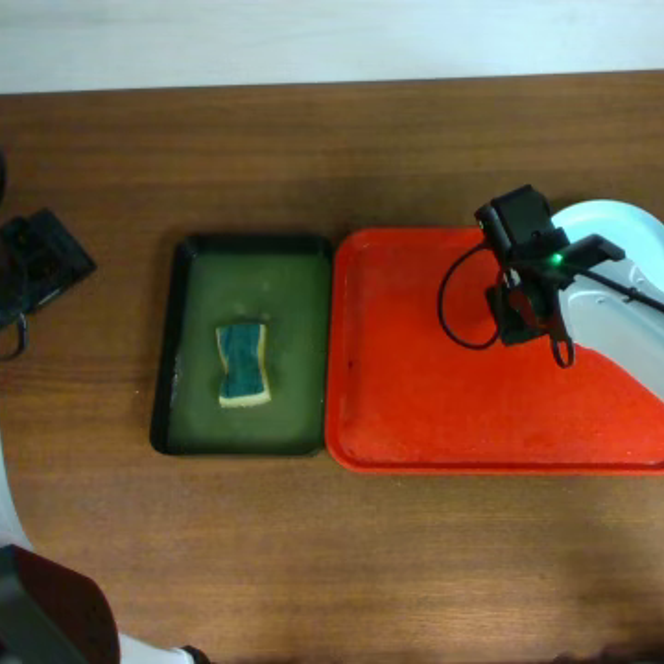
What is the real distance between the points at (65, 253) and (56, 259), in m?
0.022
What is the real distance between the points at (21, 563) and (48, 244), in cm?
35.3
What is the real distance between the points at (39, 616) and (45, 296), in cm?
34.1
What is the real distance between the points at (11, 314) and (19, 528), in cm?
27.3
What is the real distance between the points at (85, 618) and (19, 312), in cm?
31.0
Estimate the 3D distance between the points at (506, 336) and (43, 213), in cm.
44.0
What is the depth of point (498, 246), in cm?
75.8
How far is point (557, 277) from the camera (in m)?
0.654
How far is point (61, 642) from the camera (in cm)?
43.0
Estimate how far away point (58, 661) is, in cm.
43.7
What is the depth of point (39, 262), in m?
0.685
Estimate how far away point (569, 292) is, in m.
0.642
